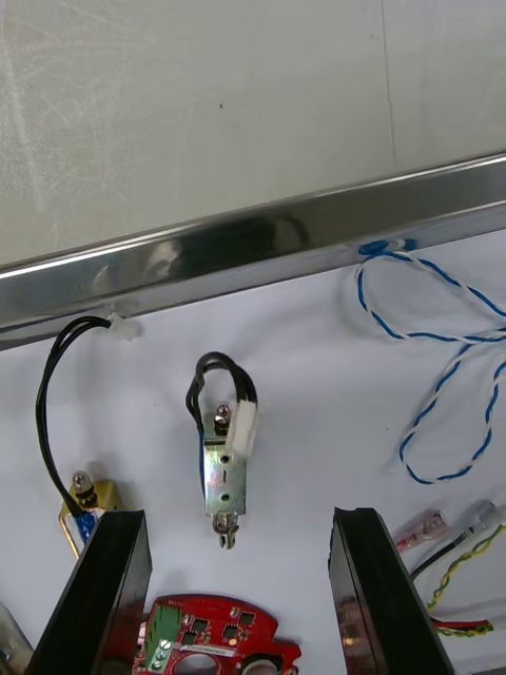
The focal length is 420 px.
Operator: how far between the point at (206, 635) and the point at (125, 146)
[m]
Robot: 0.185 m.
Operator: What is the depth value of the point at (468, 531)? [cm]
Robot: 16.4 cm.
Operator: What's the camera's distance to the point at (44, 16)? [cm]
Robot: 9.9 cm.
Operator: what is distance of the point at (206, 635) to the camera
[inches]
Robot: 6.6 in.
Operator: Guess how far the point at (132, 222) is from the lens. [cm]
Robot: 11.7 cm.
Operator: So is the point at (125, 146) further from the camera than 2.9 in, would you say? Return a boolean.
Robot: True
